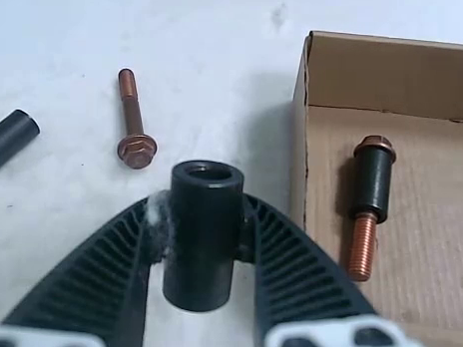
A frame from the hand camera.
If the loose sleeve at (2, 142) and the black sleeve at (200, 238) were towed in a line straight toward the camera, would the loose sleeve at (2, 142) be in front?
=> No.
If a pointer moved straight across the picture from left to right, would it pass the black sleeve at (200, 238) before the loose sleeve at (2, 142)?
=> No.
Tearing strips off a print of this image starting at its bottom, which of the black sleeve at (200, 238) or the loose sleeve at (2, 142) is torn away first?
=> The black sleeve.
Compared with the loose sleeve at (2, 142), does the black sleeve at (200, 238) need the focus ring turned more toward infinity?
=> No.
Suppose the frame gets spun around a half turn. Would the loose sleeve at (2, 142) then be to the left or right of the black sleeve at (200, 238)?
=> Right.
